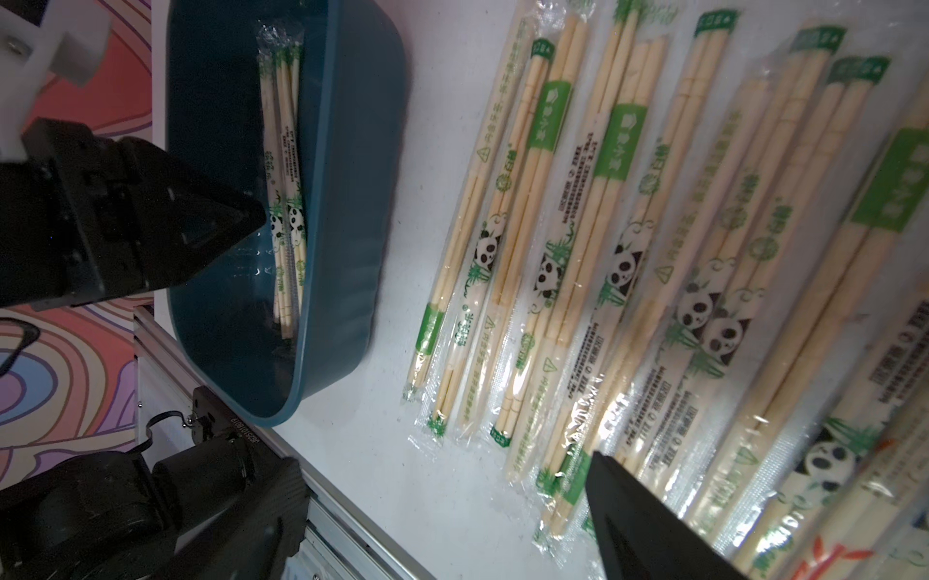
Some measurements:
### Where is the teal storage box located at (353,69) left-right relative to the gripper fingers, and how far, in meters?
Something like 0.047 meters to the left.

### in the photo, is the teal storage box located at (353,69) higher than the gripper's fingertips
Yes.

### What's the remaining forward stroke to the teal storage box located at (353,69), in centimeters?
Something like 11.5 centimeters.

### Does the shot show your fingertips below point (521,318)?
Yes.

